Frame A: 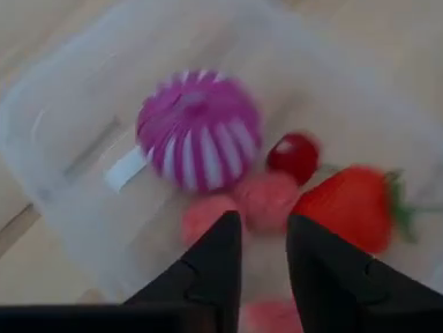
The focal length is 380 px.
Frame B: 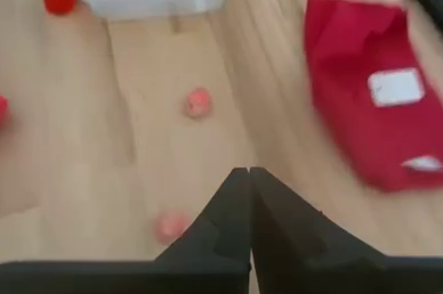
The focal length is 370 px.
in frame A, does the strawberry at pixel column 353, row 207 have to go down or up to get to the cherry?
Up

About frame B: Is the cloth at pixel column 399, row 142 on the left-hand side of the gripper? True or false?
False

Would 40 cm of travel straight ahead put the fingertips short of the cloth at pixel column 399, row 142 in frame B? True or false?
False

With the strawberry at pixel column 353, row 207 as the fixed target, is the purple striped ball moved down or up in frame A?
Down

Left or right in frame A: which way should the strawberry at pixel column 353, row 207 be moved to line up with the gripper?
Left

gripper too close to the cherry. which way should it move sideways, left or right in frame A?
Left

